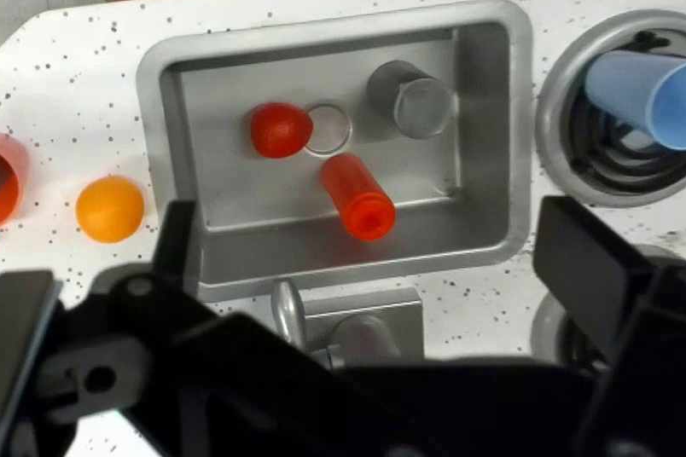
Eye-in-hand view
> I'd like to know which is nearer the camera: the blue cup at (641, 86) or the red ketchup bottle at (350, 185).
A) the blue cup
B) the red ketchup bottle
A
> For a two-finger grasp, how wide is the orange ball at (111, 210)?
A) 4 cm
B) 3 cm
A
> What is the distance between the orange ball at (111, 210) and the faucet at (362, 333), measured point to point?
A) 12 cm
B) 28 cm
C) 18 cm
C
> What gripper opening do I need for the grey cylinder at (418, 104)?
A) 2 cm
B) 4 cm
B
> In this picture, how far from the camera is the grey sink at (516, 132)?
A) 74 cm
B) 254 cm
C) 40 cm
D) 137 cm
C
